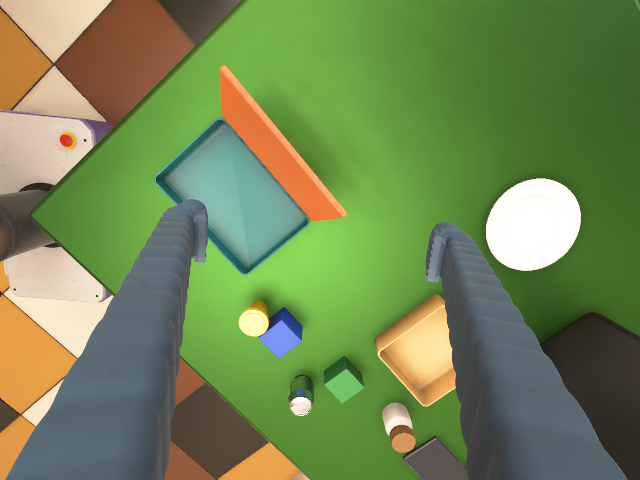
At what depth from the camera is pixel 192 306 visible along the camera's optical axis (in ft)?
1.903

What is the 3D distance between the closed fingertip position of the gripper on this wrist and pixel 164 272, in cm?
17.2

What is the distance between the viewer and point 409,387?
1.903ft

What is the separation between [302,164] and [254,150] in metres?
0.136

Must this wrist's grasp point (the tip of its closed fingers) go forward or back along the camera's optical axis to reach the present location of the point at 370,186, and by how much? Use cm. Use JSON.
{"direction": "forward", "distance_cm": 22.9}

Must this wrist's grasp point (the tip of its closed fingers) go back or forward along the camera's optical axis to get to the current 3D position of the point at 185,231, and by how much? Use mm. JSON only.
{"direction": "back", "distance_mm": 87}

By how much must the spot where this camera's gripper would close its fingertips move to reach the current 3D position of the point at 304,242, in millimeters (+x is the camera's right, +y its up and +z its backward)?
(-24, -7, -251)

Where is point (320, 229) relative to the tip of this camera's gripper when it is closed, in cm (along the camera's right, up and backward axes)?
(0.2, 1.4, -24.6)

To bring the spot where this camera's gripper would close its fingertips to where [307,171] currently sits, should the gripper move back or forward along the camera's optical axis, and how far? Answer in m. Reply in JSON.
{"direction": "forward", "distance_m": 0.063}

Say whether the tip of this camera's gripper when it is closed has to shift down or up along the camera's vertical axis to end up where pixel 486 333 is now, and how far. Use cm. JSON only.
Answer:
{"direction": "down", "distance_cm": 3.5}

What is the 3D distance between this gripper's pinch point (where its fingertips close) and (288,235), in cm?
24.8

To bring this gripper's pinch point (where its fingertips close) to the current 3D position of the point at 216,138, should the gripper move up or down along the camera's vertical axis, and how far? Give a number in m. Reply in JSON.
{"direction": "up", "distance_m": 0.149}

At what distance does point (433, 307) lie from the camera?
21.50 inches

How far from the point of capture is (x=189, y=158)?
0.516 m

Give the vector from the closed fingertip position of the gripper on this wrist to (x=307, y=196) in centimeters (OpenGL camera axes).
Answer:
(-1.5, 5.2, -12.7)

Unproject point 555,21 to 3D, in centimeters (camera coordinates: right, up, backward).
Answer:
(33.0, 30.6, -47.7)

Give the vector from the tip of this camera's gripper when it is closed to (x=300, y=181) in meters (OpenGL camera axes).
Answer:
(-0.022, 0.067, -0.103)

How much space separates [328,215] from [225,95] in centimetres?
18.2

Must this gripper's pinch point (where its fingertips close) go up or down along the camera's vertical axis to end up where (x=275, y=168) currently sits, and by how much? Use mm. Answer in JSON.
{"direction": "up", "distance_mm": 92}

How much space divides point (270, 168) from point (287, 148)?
0.392ft
